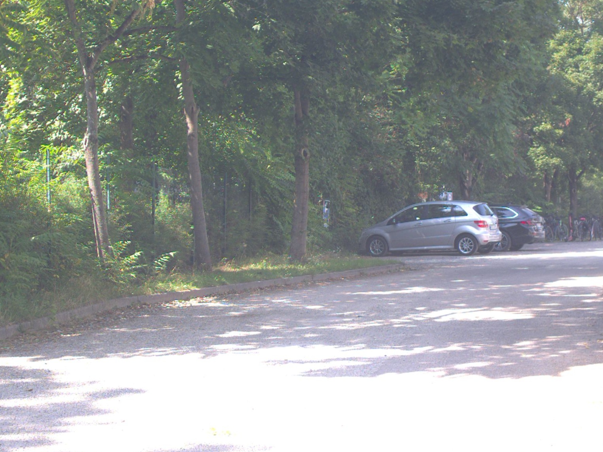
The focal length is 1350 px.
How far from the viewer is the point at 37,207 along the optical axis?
18234 mm

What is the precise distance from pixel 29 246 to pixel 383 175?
29.7 meters

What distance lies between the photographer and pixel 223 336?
1474 centimetres

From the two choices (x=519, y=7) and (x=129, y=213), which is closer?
(x=129, y=213)

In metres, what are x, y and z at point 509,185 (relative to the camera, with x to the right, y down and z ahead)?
(8.73, -1.69, 57.02)

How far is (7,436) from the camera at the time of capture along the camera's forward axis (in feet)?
29.1

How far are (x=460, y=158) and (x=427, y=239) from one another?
226 inches

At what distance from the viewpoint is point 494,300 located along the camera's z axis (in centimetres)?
1895

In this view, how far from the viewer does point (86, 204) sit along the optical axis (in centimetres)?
2024

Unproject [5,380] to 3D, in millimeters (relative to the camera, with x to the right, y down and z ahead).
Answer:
(-2537, 1318, 11581)

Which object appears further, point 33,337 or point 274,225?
point 274,225

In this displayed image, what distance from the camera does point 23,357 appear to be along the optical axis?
13.0 meters

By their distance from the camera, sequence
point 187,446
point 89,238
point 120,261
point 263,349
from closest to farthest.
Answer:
point 187,446 → point 263,349 → point 89,238 → point 120,261

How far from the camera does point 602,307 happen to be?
17.5 m

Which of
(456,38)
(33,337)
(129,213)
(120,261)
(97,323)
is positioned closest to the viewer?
(33,337)

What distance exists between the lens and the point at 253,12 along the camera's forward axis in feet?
74.4

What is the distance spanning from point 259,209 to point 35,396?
22715mm

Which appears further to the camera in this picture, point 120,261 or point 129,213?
point 129,213

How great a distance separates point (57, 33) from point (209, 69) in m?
3.79

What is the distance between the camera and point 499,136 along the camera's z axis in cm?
4547

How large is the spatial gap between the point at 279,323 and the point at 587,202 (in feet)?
169

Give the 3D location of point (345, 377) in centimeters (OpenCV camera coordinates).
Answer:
(38, 129, 1165)

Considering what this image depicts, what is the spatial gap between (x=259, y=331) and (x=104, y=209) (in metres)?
6.29
